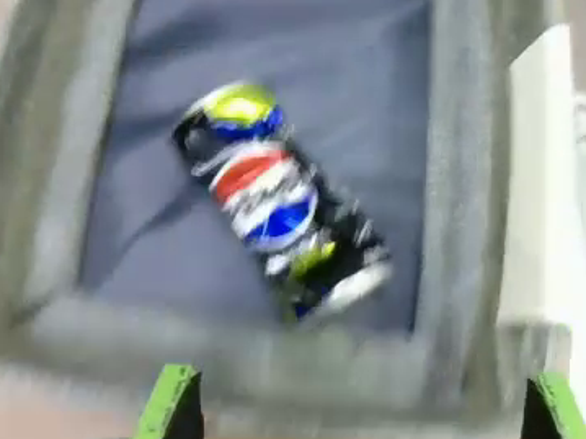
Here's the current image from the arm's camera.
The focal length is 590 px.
- nearer item, pixel (2,38) vs pixel (129,154): pixel (2,38)
- distance from pixel (247,227) to the dark blue can near (276,198) (cm): 1.7
- range to pixel (103,170) (cm): 28.4
- depth reading for the dark blue can near (276,198) (cm): 25.0
